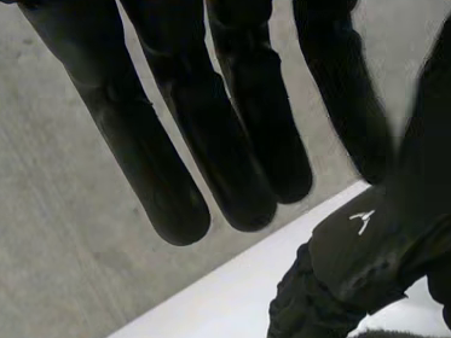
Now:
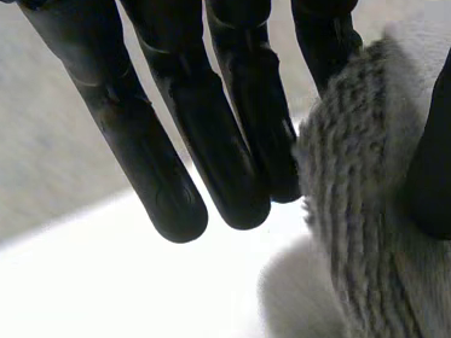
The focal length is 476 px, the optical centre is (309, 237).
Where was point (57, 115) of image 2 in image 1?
out of view
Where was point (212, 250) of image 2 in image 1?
out of view
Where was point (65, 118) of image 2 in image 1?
out of view
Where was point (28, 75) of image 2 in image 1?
out of view
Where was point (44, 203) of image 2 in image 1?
out of view
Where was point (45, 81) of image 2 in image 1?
out of view
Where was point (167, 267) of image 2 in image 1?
out of view
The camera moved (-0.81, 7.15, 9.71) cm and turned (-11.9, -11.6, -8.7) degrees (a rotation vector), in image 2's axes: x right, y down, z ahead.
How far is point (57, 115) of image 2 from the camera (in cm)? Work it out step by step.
Same point in image 1: out of view, so can't triangulate
Estimated depth ≈ 60.0 cm
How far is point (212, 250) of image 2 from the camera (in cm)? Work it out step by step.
Same point in image 1: out of view, so can't triangulate
Estimated depth ≈ 37.0 cm
